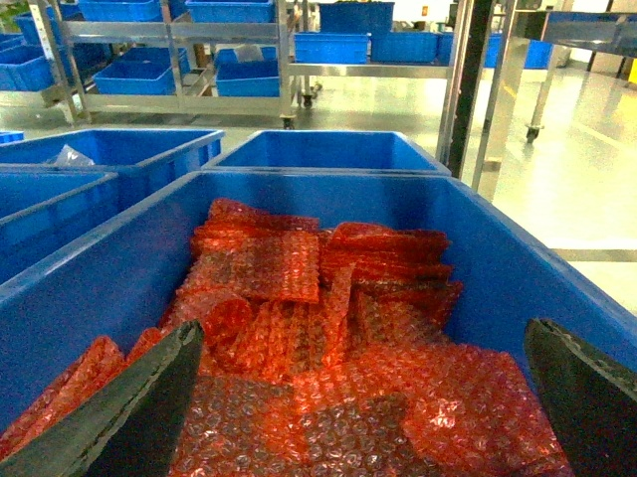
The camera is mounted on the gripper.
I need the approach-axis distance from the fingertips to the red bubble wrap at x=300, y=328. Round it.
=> 19cm
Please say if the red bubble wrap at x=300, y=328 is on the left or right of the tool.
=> left
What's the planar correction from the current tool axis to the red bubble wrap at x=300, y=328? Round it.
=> 3cm to the left, then 16cm down
